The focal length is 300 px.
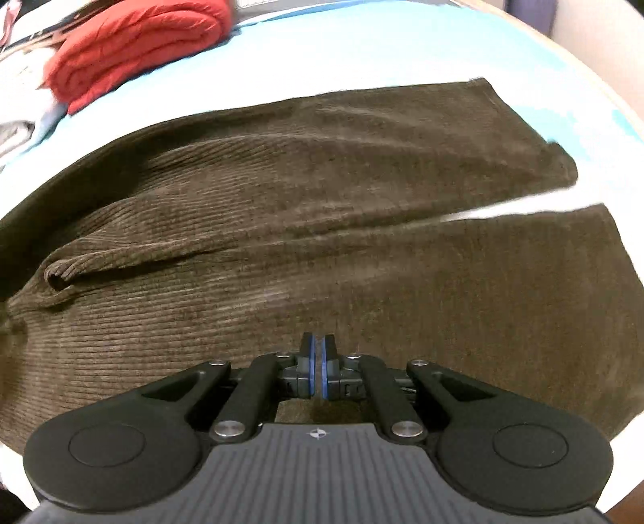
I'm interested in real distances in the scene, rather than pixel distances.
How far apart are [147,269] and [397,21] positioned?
819 millimetres

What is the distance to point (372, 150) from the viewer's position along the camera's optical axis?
30.7cm

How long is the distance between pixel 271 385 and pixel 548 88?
0.693 metres

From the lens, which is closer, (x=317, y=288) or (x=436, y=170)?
(x=317, y=288)

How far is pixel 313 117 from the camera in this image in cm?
36.0

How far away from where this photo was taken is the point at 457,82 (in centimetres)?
38.5

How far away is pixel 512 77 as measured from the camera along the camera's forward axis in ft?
1.340

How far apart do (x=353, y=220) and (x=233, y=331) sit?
145mm

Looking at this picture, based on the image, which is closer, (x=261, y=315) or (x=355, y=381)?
(x=355, y=381)

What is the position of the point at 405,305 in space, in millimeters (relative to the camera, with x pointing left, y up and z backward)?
(-70, -28, -238)

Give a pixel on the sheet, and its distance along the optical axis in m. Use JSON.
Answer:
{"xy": [362, 53], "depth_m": 0.479}

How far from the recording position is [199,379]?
0.079m

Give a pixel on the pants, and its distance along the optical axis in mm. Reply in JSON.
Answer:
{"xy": [281, 201], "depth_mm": 302}

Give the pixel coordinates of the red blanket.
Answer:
(136, 40)

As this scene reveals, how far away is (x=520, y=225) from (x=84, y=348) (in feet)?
1.572

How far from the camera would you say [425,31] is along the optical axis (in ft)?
1.745

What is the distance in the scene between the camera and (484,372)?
203 millimetres

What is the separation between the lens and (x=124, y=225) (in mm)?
312

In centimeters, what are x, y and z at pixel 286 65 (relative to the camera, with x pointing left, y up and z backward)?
(6.6, 39.9, -48.3)

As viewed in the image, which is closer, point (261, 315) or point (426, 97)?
point (261, 315)
